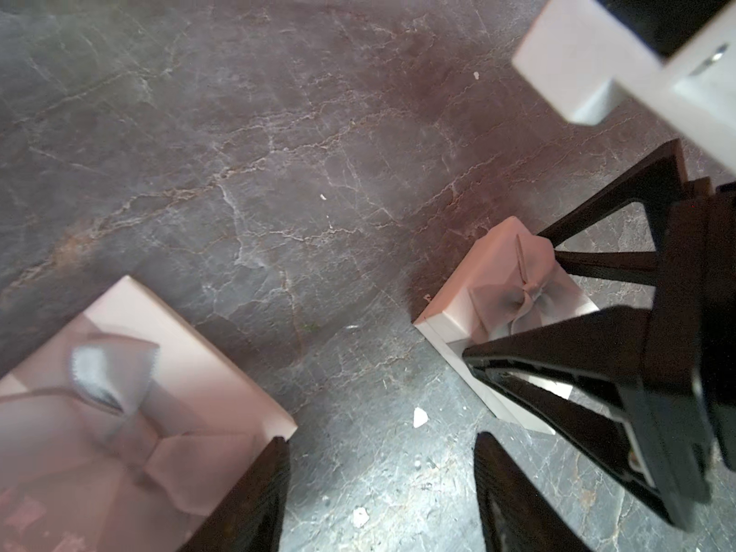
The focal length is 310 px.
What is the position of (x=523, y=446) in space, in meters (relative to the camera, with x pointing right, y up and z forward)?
(0.089, -0.091, 0.173)

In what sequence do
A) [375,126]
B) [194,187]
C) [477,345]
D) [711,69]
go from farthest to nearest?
[375,126]
[194,187]
[477,345]
[711,69]

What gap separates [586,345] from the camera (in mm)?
85

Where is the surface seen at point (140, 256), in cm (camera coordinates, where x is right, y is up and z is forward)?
(-9.8, 0.8, 13.9)

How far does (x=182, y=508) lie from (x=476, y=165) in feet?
0.744

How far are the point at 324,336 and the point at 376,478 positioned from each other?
66 mm

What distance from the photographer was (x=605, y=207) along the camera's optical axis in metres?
0.146

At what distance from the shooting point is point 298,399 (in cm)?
14.4

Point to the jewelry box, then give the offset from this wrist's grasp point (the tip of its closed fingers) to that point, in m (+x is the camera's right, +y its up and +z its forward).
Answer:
(493, 254), offset (0.059, 0.060, 0.058)

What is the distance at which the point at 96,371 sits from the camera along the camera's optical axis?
90 millimetres

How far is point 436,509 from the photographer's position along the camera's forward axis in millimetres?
150

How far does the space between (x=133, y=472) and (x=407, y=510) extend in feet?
0.374

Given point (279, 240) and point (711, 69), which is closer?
point (711, 69)

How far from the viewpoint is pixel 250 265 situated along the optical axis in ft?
0.500

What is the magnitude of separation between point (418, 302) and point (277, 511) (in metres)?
0.114

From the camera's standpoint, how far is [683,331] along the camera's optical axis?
6.9cm

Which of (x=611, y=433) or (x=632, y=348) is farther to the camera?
(x=611, y=433)

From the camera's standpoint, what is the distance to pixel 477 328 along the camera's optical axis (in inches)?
5.54
